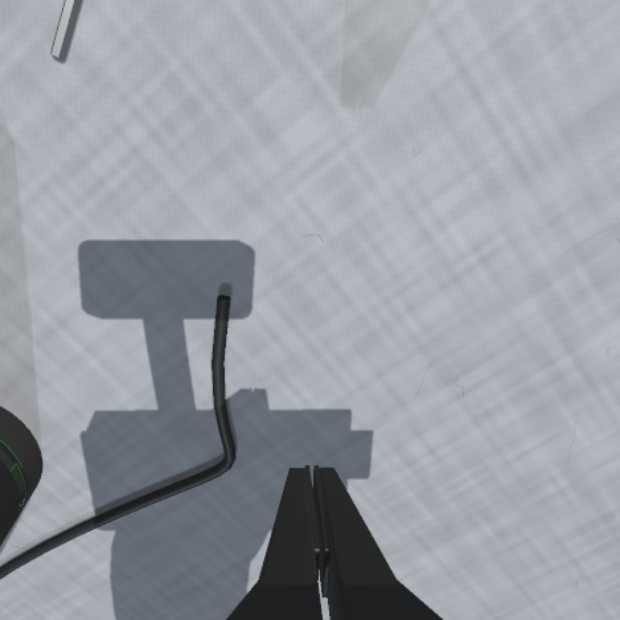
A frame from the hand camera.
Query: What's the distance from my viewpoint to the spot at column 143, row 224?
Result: 17.7 cm
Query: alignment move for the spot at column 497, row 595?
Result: right: 10.5 cm, then down: 14.3 cm
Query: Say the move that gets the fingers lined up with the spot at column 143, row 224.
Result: left: 5.4 cm, then up: 4.0 cm
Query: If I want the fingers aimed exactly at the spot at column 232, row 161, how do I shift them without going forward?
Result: left: 2.2 cm, then up: 6.1 cm
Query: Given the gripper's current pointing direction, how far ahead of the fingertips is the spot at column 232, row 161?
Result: 8.8 cm
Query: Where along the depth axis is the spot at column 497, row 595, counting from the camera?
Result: 24.4 cm
